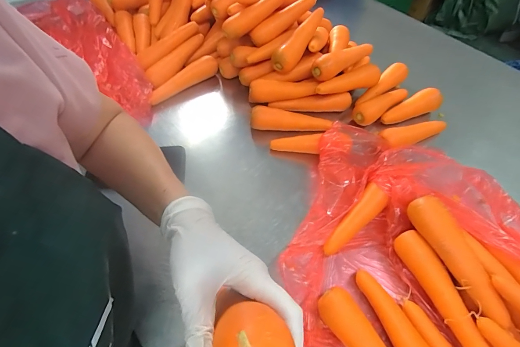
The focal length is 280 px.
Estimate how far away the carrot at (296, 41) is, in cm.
62.1
